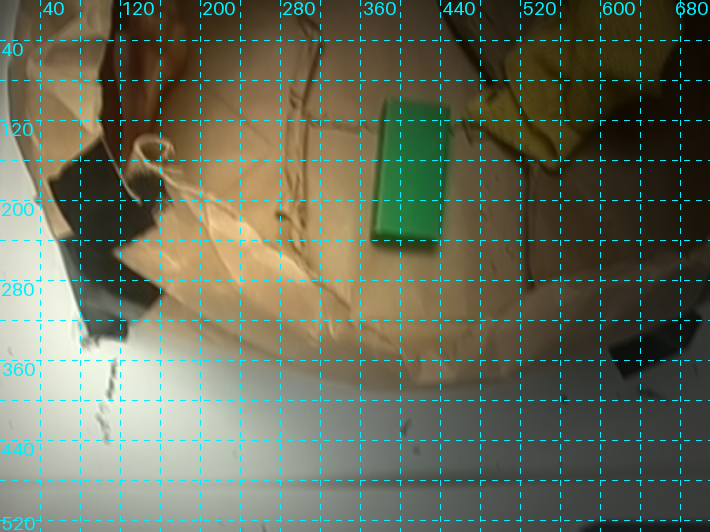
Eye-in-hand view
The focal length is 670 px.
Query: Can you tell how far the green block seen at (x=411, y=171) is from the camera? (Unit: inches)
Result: 11.1 in
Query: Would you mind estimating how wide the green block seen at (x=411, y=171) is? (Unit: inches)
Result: 1.2 in
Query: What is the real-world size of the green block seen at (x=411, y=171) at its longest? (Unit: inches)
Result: 2.4 in
